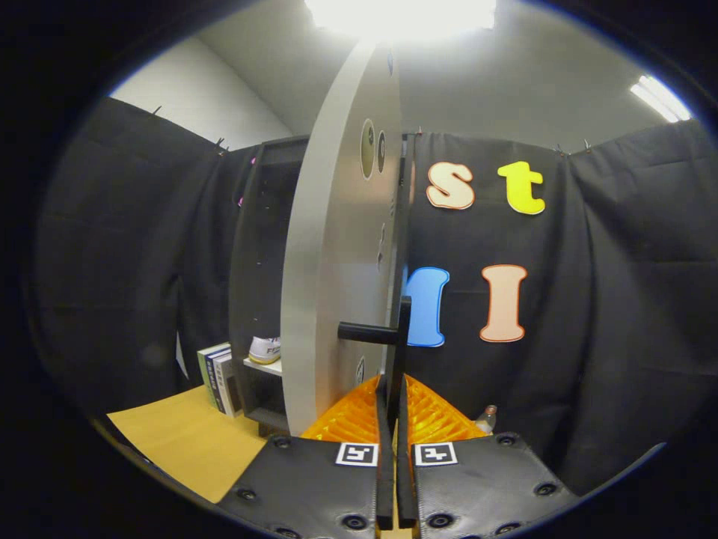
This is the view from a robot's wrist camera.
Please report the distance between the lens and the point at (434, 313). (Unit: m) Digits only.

0.783

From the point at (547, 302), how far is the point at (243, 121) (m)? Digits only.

2.513

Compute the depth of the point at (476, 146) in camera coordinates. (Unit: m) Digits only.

0.802

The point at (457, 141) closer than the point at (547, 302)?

No

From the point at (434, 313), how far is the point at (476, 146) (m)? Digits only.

0.787

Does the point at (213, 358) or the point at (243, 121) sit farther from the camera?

point at (243, 121)

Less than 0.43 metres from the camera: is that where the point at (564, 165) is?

No

